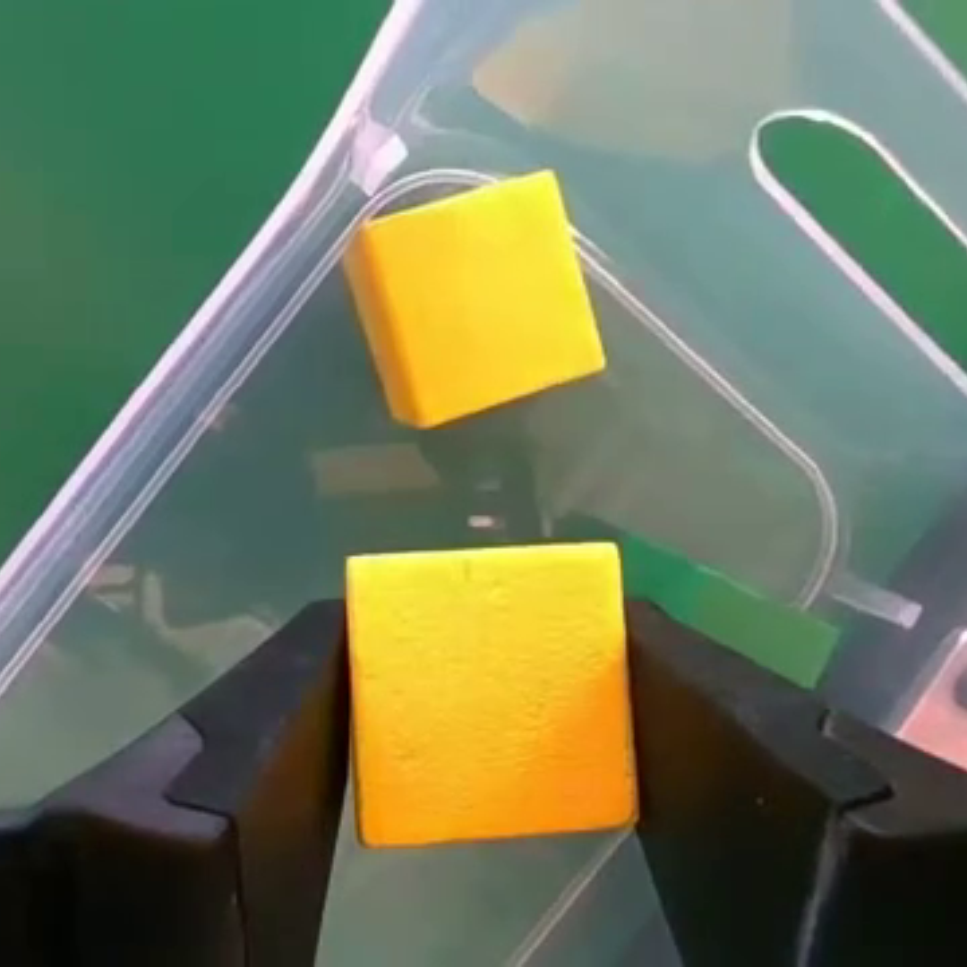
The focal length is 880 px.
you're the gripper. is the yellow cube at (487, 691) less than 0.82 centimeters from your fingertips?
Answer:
No.
